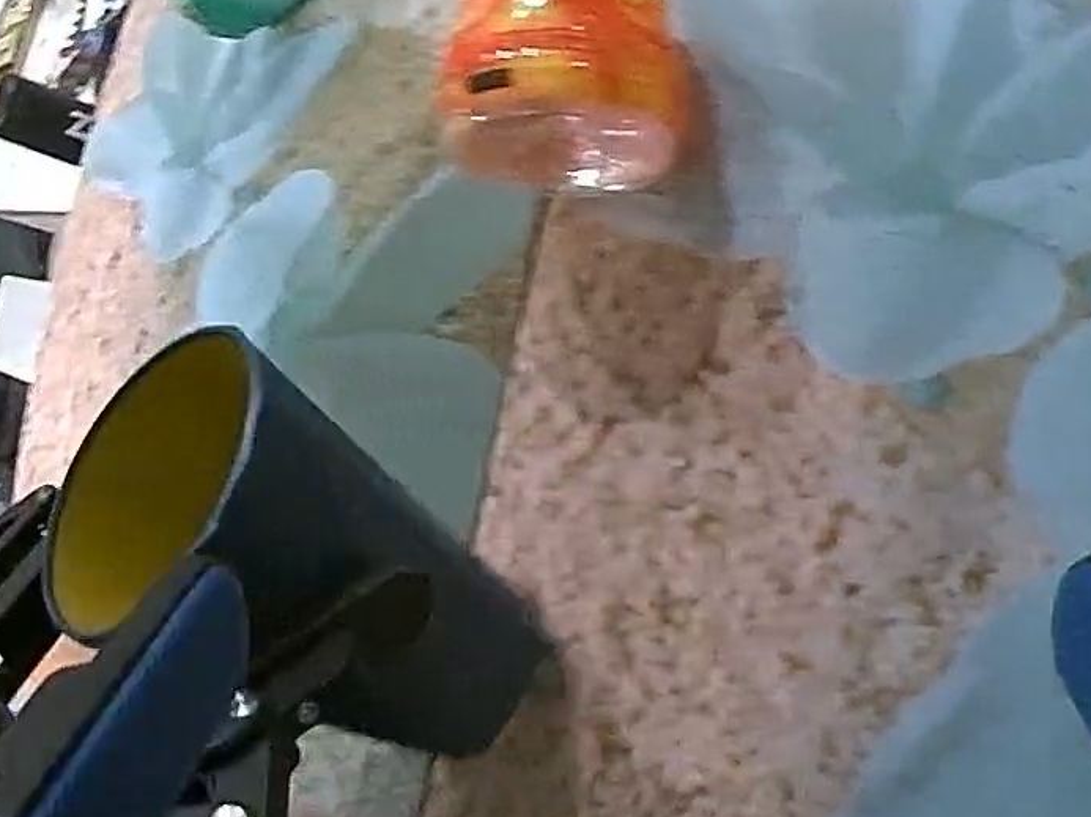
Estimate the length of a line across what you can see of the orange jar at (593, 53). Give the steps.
Real size ≈ 6.2 cm
Edge pixels: (444, 49), (686, 57)
Size in the image = √((686 - 444)² + (57 - 49)²) = 242 px
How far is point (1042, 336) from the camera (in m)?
0.219
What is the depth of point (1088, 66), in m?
0.225
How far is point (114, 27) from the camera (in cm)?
101.9
